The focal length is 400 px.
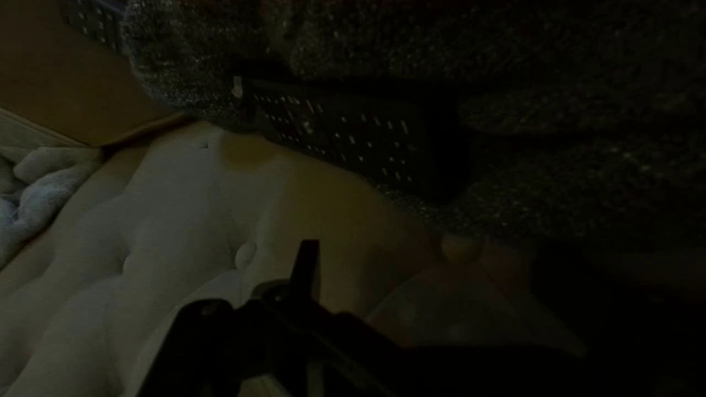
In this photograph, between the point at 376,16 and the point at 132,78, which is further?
the point at 132,78

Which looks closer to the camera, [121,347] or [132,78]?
[121,347]

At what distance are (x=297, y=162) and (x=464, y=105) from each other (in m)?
0.136

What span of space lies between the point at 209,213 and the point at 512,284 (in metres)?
0.237

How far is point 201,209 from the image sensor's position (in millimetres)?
326

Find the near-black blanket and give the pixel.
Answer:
[552,110]

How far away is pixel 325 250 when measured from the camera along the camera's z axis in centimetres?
22.1

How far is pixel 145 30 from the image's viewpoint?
24.6cm

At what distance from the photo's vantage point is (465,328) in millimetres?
161

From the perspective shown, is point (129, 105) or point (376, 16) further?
point (129, 105)

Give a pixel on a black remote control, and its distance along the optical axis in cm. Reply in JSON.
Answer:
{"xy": [341, 135], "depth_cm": 20.2}

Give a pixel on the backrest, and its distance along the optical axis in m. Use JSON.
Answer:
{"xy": [165, 220], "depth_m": 0.353}

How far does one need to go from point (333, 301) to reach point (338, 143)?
0.081 m

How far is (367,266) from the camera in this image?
20.5cm

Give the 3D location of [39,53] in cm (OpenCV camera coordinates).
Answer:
(-29.8, -13.9, 38.1)

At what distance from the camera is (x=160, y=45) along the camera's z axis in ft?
0.820

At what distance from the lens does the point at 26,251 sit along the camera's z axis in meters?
0.508

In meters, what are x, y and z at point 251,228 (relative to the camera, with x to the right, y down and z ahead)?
(-0.072, 0.019, 0.280)

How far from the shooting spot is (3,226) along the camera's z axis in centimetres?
50.3

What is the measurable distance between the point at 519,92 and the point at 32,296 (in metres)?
0.513
